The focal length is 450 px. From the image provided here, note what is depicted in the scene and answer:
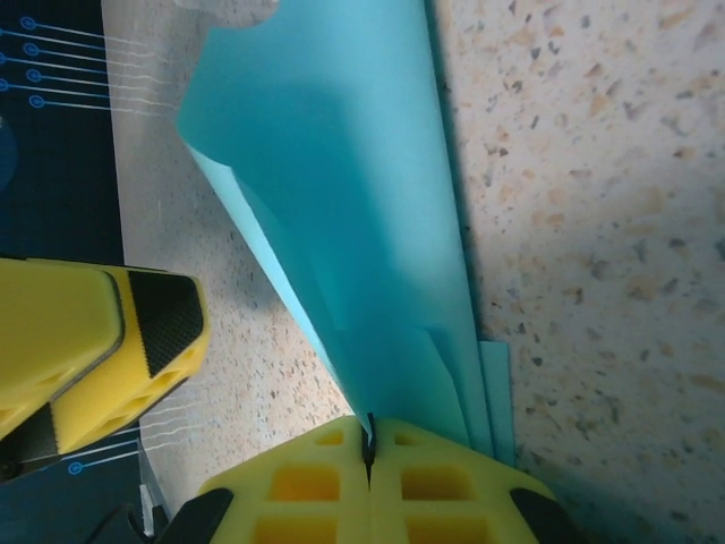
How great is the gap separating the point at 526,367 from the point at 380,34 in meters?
0.070

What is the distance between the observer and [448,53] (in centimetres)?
8.3

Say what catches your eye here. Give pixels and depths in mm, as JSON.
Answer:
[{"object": "folded layers", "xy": [340, 204], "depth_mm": 101}]

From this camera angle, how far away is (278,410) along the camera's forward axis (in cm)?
17.2

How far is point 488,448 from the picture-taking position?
3.15 inches

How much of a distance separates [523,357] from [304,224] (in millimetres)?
57

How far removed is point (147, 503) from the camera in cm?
63.2

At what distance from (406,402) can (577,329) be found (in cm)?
4.1

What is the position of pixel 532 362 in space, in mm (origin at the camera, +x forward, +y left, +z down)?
(73, -28, 14)

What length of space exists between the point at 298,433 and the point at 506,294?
0.355ft

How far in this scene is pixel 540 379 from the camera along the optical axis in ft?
0.236

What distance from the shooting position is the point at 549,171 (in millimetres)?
68

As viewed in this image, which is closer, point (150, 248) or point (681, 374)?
point (681, 374)

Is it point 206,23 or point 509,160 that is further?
point 206,23

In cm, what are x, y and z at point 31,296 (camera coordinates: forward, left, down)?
(7.7, 5.9, 0.3)

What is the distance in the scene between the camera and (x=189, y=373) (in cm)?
13.3

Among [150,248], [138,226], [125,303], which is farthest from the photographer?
[138,226]

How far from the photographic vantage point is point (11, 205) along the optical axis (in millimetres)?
628
